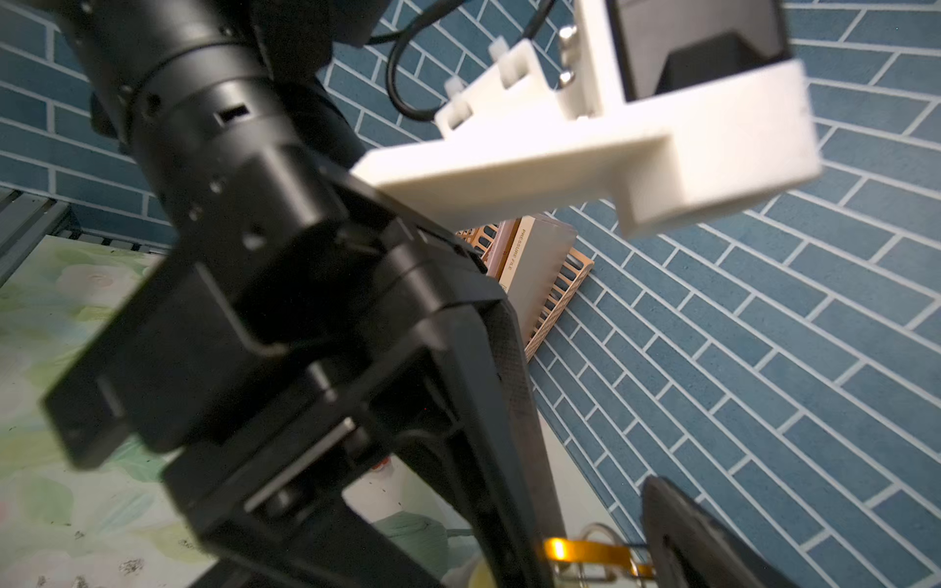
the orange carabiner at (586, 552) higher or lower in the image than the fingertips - lower
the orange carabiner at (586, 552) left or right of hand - right
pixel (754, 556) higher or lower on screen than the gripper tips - lower
